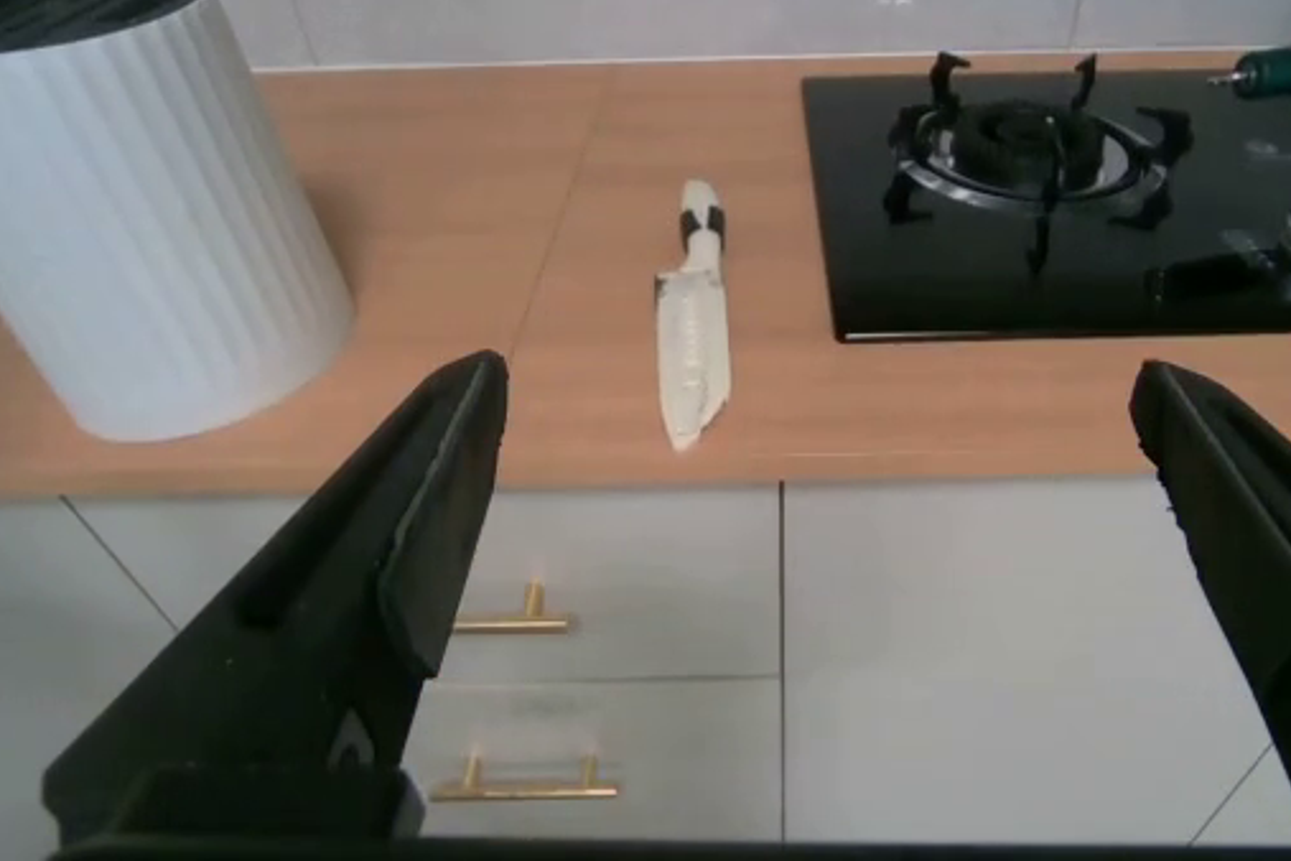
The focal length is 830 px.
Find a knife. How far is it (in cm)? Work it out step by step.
Position in the image: (693, 340)
Edge pixels: (655, 314), (726, 314)
Apparent span = 726 - 655 = 71 px
True span ≈ 3.9 cm
Distance from the camera = focal length · true span / apparent span = 830 · 3.9 / 71 = 45.6 cm
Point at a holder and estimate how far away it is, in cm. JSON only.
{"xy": [131, 199], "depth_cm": 35.6}
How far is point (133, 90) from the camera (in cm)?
34.7
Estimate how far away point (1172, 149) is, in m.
0.593
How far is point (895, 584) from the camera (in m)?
0.507
